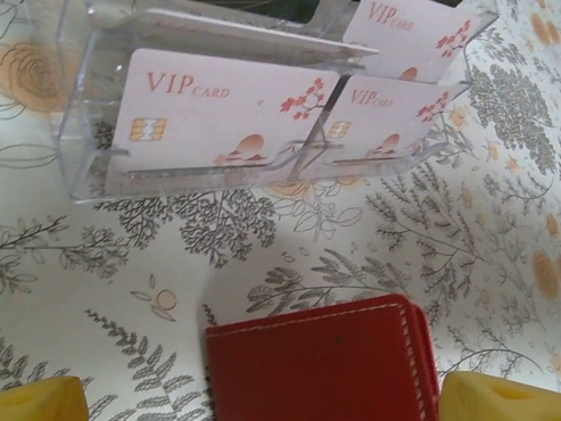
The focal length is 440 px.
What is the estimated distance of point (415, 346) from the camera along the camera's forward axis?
0.425ft

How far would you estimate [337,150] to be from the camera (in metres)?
0.206

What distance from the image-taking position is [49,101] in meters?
0.153

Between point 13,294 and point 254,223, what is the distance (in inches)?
3.82

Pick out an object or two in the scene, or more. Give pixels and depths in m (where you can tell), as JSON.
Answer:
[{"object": "clear stand", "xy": [58, 72]}, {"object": "credit cards", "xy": [206, 117], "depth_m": 0.154}]

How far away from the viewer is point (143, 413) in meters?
0.142

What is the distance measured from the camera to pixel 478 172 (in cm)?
33.3

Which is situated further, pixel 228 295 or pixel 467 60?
pixel 467 60

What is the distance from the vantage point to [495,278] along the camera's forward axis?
0.306 meters

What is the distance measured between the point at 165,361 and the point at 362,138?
0.137 m

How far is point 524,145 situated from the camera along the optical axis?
15.66 inches

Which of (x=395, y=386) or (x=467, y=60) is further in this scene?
(x=467, y=60)

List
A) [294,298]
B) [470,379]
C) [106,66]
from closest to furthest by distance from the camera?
1. [470,379]
2. [106,66]
3. [294,298]

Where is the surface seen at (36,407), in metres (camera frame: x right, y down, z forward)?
(-0.042, 0.034, 0.071)

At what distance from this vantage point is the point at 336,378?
0.448 ft

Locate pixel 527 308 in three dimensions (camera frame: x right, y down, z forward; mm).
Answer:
(176, 70, 321)

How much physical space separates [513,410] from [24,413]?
81 millimetres

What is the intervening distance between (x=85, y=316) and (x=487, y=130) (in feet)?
1.090
